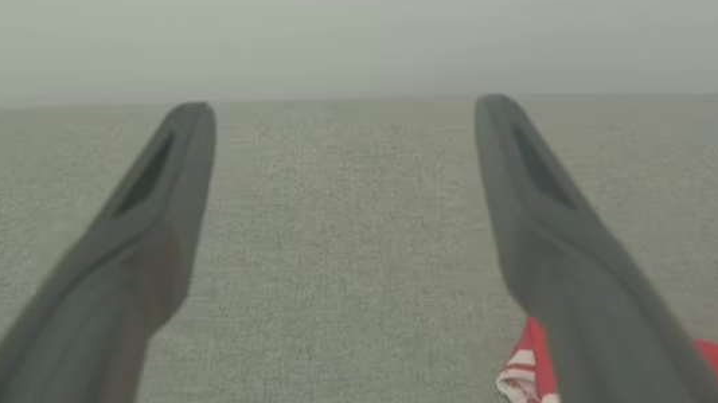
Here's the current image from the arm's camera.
**Question:** Is the point at (141, 18) nearer to the camera than the point at (672, 247), or the other way round?
**Answer:** the point at (672, 247)

**Question:** Compared to the point at (430, 220), how much farther from the lens is the point at (106, 79)?
**Answer:** 311 mm

**Question:** What distance separates the point at (167, 214) from the camera?
**Answer:** 81 mm

**Question:** What is the depth value of the point at (537, 40)?
**Answer:** 672 mm

**Question:** What's the distance to the point at (250, 36) from the camera position?
**Answer:** 663 mm

